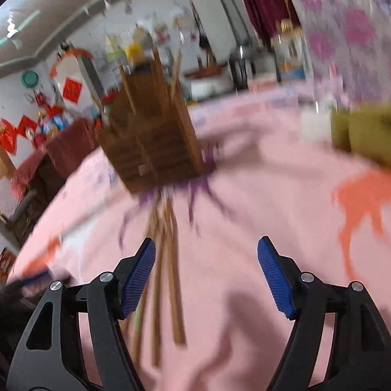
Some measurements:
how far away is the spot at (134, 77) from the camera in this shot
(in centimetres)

approximately 25.0 centimetres

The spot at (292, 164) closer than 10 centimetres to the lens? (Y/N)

N

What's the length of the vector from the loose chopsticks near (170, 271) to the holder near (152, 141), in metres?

approximately 0.183 metres

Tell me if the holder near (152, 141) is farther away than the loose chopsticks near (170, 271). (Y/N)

Y

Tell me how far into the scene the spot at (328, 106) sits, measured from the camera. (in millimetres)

approximately 335 millimetres

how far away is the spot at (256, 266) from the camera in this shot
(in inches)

approximately 5.9 inches

